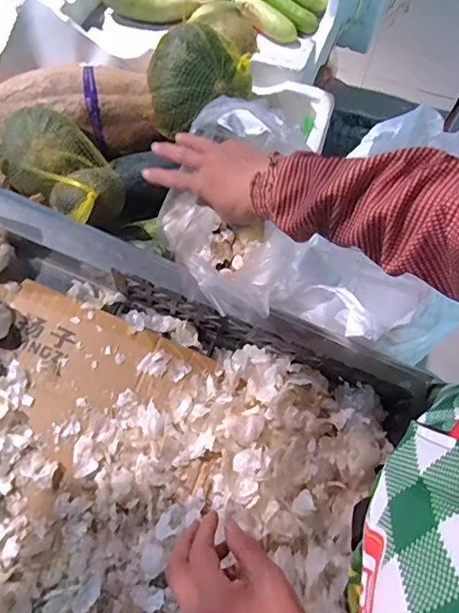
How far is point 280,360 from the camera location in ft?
1.94

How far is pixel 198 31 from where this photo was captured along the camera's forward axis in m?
0.71

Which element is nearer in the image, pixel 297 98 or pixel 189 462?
pixel 189 462

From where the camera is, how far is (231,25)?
3.043 ft

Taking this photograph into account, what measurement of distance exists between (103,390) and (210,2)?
35.09 inches

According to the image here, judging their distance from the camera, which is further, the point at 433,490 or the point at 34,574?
the point at 34,574

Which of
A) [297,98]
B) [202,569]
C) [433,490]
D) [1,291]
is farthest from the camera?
[297,98]

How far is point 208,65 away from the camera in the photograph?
2.395 feet

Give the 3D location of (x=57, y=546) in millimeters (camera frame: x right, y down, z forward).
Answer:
(-186, 260, 527)

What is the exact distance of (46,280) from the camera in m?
0.63

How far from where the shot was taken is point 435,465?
9.55 inches

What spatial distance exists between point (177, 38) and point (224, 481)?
63.7 cm

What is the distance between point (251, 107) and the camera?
54.2 centimetres

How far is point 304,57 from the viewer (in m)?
0.81

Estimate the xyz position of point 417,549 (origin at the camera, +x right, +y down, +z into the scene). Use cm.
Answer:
(9.2, 11.9, 22.9)

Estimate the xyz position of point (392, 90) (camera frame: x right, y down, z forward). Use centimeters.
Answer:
(65.1, -85.7, 184.2)

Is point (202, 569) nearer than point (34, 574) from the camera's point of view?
Yes

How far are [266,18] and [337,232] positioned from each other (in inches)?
32.74

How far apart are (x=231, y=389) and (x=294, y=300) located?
0.554ft

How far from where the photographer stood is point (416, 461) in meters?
0.26

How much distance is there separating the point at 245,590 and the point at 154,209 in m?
0.59

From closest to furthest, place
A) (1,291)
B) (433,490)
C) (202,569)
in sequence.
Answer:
(433,490), (202,569), (1,291)

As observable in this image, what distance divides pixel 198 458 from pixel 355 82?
175.9 cm
